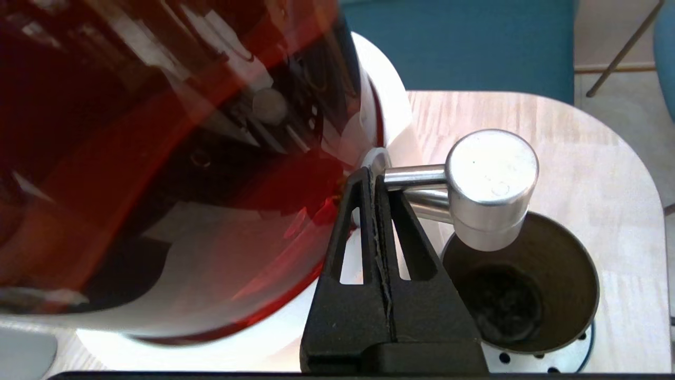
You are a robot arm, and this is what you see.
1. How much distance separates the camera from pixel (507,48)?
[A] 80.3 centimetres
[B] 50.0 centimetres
A
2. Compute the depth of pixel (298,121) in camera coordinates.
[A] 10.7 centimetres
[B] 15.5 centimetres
A
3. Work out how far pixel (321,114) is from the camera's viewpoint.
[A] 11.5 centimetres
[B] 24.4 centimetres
A
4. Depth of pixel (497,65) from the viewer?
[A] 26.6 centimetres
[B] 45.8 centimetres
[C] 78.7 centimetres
C
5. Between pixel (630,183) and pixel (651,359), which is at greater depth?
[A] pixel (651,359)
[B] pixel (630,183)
B
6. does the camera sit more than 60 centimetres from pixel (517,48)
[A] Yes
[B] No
A
